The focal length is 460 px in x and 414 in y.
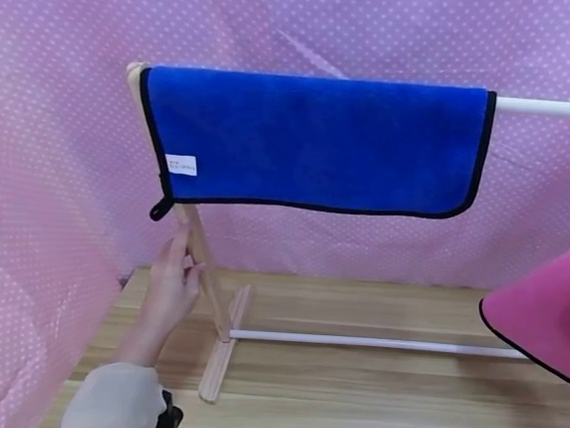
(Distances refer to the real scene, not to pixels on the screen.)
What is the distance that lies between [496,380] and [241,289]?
0.435 metres

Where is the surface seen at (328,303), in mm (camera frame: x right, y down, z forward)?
(71, 163, 743)

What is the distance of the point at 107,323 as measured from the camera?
759 mm

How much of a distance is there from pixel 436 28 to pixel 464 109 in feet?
0.510

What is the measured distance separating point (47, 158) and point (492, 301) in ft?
1.985

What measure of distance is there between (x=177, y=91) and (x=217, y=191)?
111mm

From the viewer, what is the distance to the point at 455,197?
1.342 ft

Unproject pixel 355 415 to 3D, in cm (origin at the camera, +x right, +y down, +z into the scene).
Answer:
(9.3, 30.1, 59.7)

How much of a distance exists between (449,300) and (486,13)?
1.561 ft

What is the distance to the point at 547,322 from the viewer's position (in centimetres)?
46.0

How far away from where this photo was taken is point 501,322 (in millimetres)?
504

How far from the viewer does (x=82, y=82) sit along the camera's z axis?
610 millimetres

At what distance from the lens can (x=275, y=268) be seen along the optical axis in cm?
81.2

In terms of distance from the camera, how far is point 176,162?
45.4cm

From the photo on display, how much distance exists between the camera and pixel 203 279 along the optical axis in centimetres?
60.3

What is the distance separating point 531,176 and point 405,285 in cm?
32.6

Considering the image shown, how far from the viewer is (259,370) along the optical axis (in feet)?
2.206

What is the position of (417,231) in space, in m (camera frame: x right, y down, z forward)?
(0.197, 0.028, 0.670)
